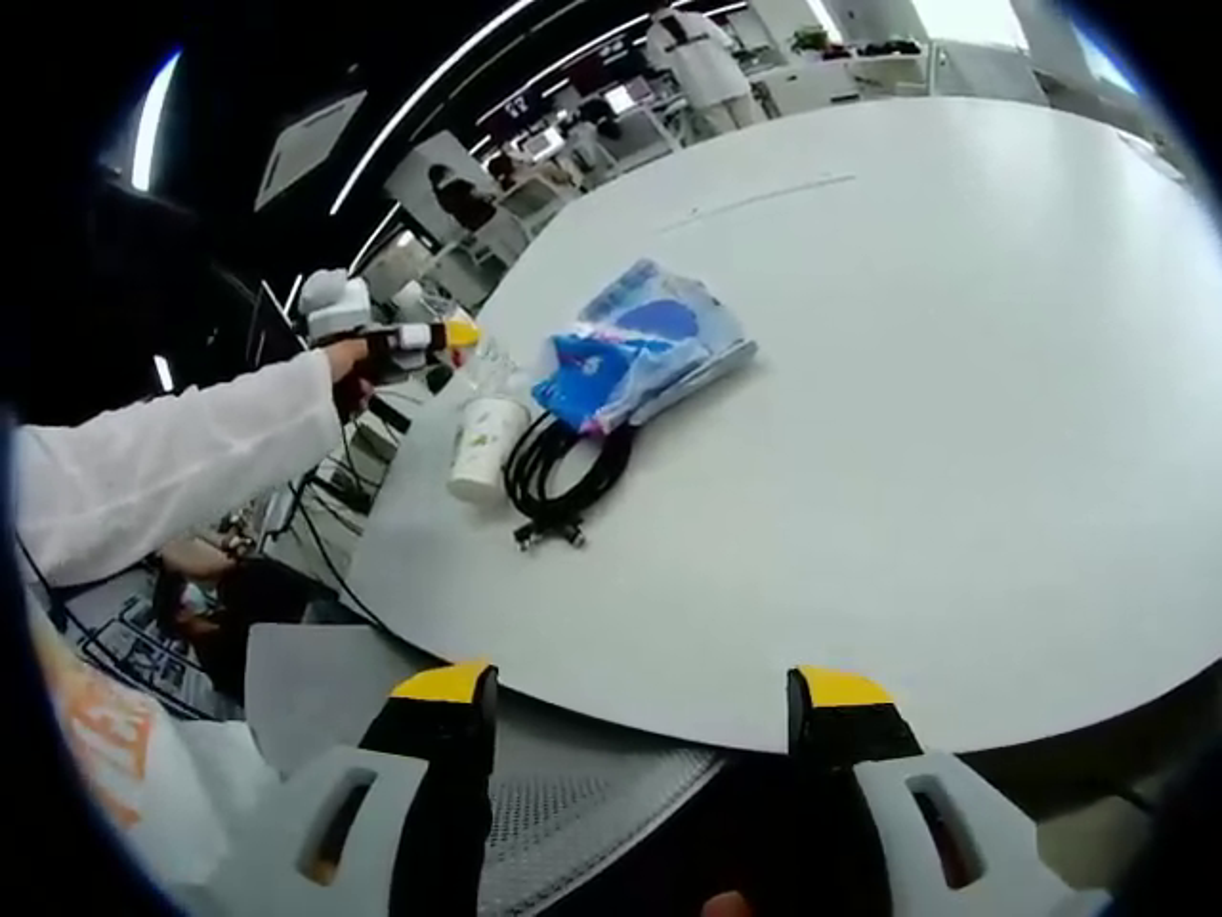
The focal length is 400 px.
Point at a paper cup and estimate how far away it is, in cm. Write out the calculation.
Pixel: (493, 421)
Opposite edges: (476, 504), (500, 397)
Apparent span = sqrt((500 - 476)^2 + (504 - 397)^2) = 110 px
Real span: about 9.4 cm
Distance from the camera = focal length * real span / apparent span = 400 * 9.4 / 110 = 34.2 cm
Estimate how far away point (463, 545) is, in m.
0.345
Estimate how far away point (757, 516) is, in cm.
21.1
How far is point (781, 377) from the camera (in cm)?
24.9
